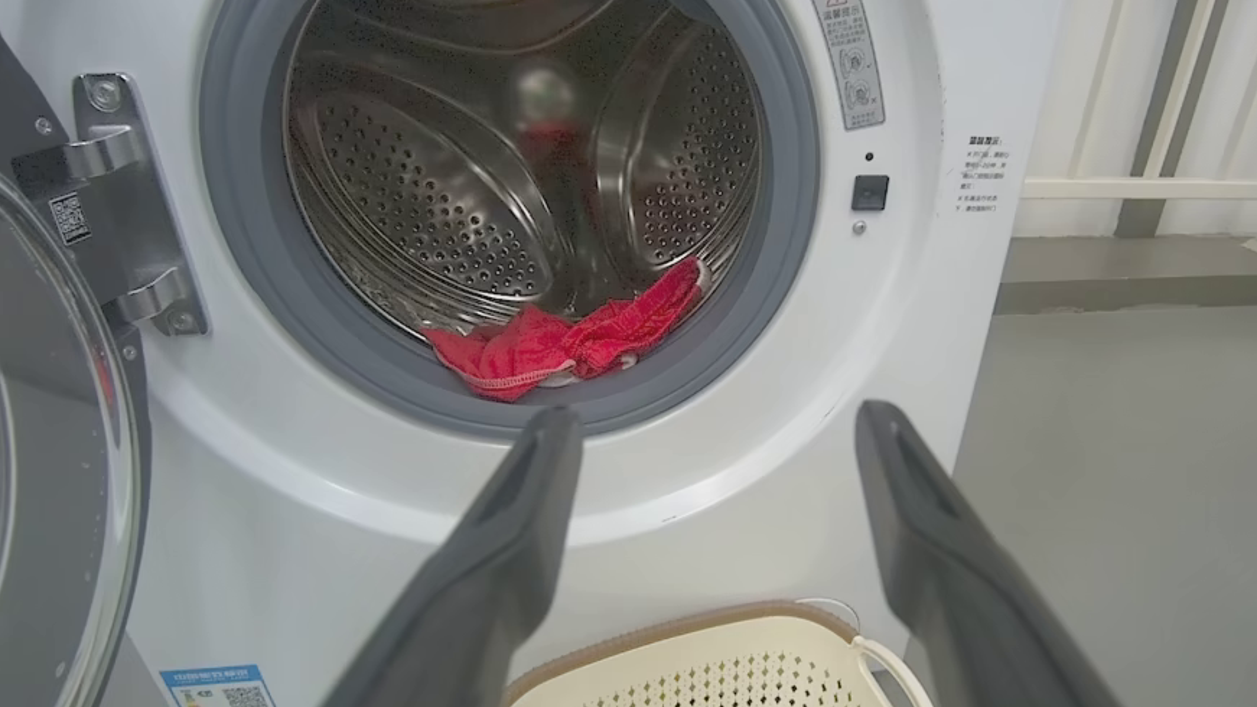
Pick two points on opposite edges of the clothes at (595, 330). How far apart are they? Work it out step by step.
True size ≈ 17.7 cm
Endpoints: (451, 369), (692, 305)
Size in the image = √((692 - 451)² + (369 - 305)²) = 249 px
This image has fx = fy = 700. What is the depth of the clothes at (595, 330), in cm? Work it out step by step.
Distance = focal length · true size / size in the image = 700 · 17.7 / 249 = 49.8 cm
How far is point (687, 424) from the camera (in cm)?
49.9
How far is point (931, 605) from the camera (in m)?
0.075
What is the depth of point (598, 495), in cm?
51.1
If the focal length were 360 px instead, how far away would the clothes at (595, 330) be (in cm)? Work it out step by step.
Distance = focal length · true size / size in the image = 360 · 17.7 / 249 = 25.6 cm
